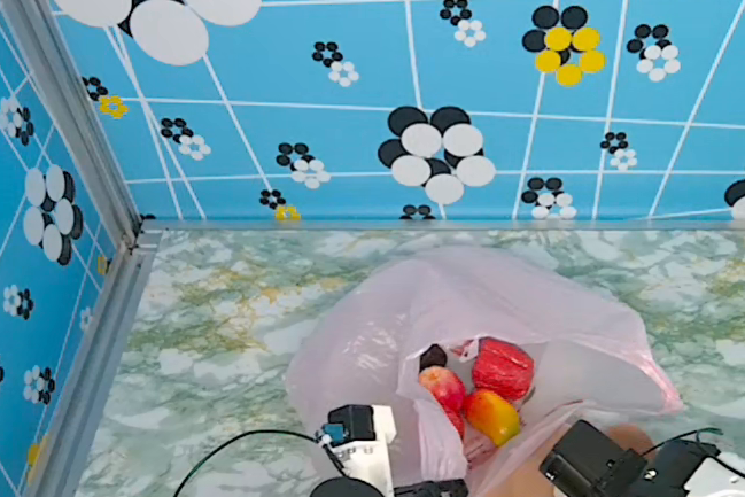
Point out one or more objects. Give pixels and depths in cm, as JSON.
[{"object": "pink red apple", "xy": [440, 382], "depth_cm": 99.6}]
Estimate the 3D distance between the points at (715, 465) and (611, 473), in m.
0.108
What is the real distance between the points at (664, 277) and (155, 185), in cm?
73.7
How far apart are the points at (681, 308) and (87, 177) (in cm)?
83.8
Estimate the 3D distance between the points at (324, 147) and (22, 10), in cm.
39.0
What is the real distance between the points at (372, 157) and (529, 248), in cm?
25.5
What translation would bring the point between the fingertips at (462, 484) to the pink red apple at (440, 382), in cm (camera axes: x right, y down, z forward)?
-3.0, -6.9, 23.8
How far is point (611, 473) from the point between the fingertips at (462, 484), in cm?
13.6
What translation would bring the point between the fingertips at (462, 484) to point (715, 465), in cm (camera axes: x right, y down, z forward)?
19.2, -4.3, -12.9
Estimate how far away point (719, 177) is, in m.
1.220
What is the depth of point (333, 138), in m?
1.162
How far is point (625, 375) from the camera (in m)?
0.802
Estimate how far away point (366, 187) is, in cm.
121.8
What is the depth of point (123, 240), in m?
1.256
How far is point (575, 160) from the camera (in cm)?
119.1
